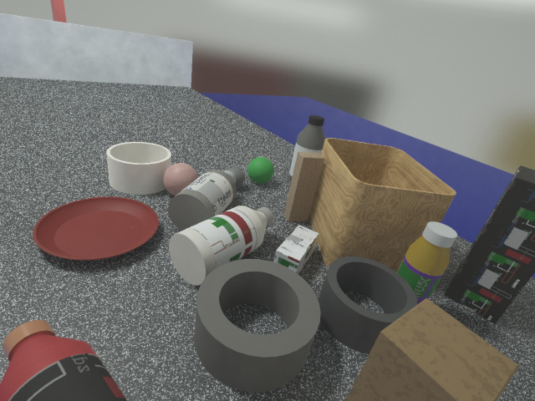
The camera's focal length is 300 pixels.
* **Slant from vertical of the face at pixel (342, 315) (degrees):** 0
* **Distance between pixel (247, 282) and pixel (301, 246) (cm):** 10
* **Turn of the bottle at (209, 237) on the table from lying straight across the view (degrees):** 52
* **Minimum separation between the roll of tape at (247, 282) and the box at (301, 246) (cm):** 4
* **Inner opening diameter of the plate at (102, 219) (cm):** 14
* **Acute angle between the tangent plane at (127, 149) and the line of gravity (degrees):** 0
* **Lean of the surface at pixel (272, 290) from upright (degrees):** 0
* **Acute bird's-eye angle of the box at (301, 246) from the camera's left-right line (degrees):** 62
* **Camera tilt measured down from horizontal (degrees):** 28
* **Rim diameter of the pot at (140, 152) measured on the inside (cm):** 9
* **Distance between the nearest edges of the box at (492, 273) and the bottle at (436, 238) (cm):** 5
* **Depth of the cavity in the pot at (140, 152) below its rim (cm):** 5
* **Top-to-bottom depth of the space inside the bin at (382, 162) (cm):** 13
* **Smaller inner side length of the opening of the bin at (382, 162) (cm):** 13
